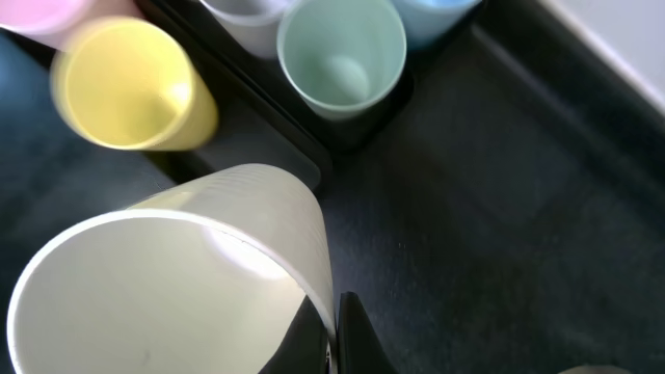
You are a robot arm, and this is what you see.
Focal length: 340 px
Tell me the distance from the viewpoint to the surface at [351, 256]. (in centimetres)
around 28.1 centimetres
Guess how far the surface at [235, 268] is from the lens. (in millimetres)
around 137 millimetres
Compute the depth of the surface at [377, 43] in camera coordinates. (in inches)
around 9.1 inches
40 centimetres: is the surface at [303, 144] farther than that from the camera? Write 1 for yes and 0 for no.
0
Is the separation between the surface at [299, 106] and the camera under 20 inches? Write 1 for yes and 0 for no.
1
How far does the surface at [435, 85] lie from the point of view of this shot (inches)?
around 11.2 inches
